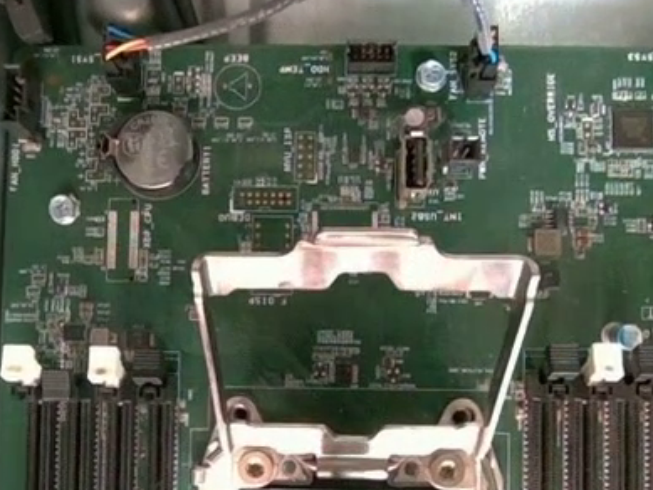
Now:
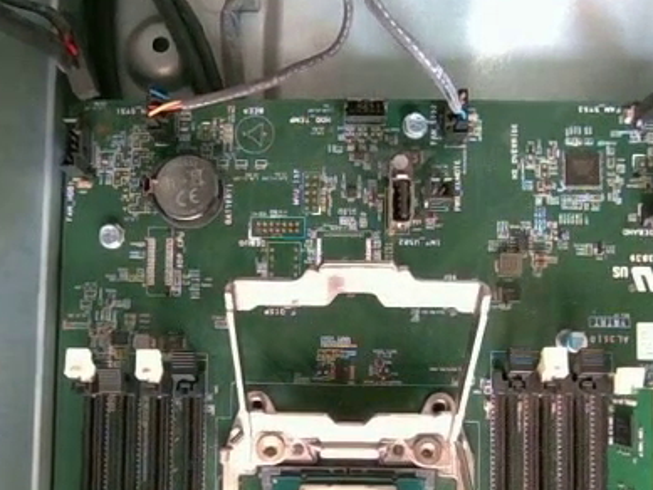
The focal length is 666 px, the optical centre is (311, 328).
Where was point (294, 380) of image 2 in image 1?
[285, 383]
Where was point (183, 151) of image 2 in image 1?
[151, 107]
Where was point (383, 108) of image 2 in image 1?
[393, 53]
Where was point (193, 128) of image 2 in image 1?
[164, 79]
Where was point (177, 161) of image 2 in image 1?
[142, 118]
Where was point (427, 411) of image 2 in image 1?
[446, 422]
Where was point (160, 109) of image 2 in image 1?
[120, 50]
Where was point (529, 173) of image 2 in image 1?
[569, 133]
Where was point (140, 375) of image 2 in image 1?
[93, 377]
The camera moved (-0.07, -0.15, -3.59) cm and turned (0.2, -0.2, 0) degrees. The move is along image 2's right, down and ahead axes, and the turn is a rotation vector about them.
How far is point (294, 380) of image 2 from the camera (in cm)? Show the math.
Match in image 1: (285, 383)
Lens distortion: small
Without the rotation = (285, 383) rotated by (-0.2, 0.2, 0) degrees = (287, 385)
Parallax in x = 287 - 294 = -7 px, too small to triangulate
Estimated depth ≈ 20.4 cm
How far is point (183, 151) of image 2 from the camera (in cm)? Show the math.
Match in image 1: (151, 107)
Lens distortion: small
Without the rotation = (151, 107) rotated by (-0.2, 0.2, 0) degrees = (154, 110)
Parallax in y = 110 - 151 = -41 px
Pixels from centre = 110 - 328 = -218 px
Depth = (focal length * move down - pixels from centre * move ahead) / parallax = (666 * (-0.15) - (-218) * (-3.59)) / (-41) = (-99.9 - 782.62) / (-41) = -882.52 / (-41) = 21.5 cm
